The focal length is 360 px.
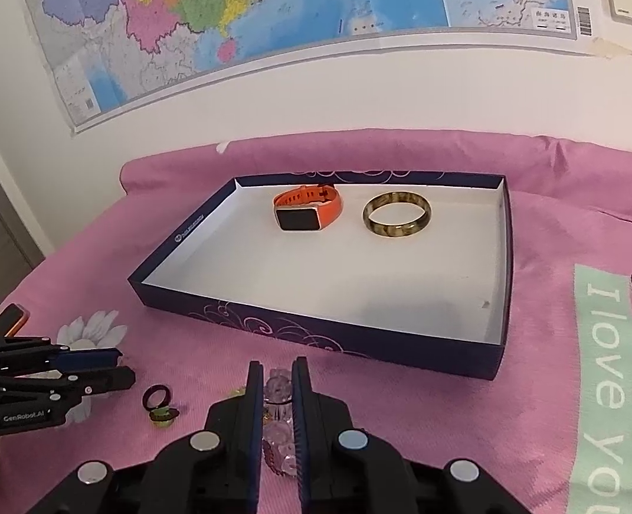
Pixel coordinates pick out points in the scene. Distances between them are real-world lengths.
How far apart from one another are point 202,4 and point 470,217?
41.4 cm

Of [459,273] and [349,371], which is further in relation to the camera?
[459,273]

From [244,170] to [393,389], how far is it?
39.2cm

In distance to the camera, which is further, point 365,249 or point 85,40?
point 85,40

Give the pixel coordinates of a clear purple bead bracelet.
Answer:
(277, 388)

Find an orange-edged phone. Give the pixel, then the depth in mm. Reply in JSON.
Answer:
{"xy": [10, 320], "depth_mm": 338}

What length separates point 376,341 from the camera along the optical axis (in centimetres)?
19.8

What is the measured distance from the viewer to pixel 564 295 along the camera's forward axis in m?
0.210

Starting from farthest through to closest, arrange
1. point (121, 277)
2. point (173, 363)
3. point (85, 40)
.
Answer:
1. point (85, 40)
2. point (121, 277)
3. point (173, 363)

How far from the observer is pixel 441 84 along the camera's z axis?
0.340 meters

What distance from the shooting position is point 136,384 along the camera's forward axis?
0.232 m

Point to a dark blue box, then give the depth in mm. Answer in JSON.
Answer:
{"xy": [320, 341], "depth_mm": 221}

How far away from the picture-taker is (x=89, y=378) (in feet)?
0.665

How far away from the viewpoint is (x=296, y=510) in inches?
5.76

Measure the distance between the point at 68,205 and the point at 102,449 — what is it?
1013 millimetres

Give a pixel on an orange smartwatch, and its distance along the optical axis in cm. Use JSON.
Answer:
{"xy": [308, 211], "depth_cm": 32.5}

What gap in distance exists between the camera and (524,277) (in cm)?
23.4

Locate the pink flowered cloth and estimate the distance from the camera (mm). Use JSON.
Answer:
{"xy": [568, 406], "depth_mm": 151}

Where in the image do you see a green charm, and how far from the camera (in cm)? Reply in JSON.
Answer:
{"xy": [164, 415], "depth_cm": 19.8}

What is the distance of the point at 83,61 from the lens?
52.0cm

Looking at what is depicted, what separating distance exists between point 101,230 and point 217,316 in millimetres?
365

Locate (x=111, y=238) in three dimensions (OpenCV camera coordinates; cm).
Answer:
(-28.9, -3.0, 45.5)

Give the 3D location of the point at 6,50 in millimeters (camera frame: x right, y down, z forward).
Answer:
(-810, -596, 588)
